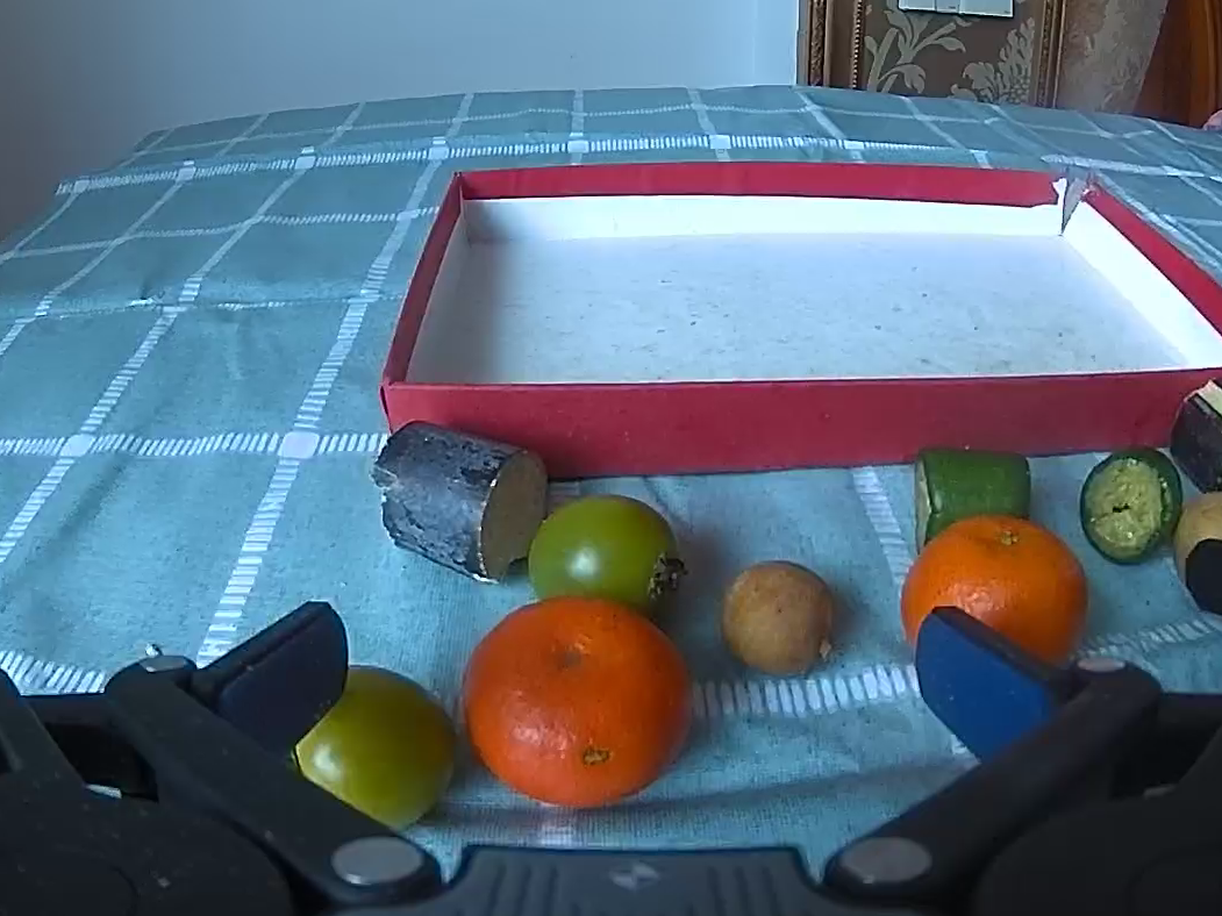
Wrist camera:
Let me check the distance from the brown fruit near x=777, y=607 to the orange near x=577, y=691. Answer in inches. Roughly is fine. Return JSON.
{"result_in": 2}
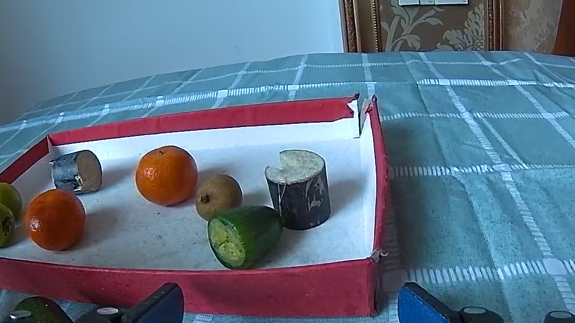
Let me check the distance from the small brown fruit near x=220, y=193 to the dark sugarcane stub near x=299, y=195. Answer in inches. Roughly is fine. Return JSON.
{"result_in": 2}
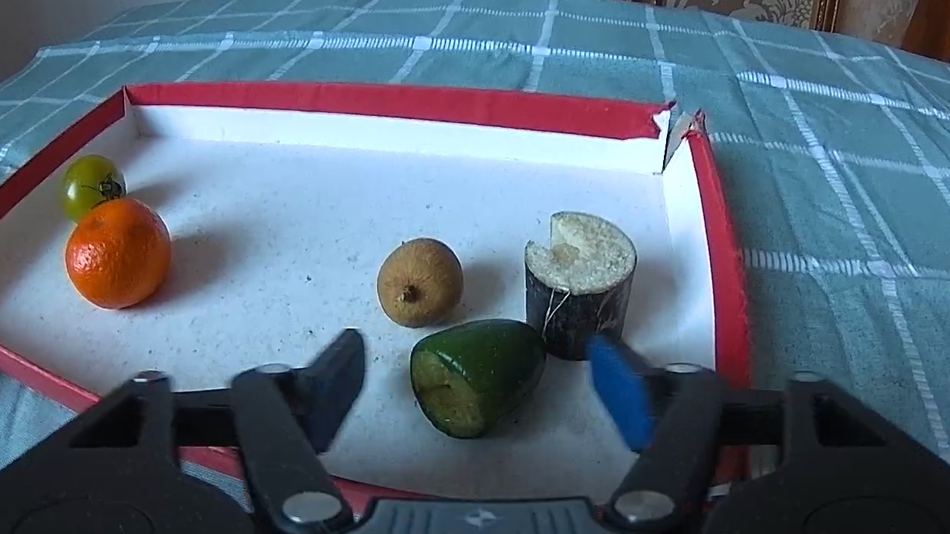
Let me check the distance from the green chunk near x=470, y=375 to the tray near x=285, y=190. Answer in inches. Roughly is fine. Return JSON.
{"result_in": 6}
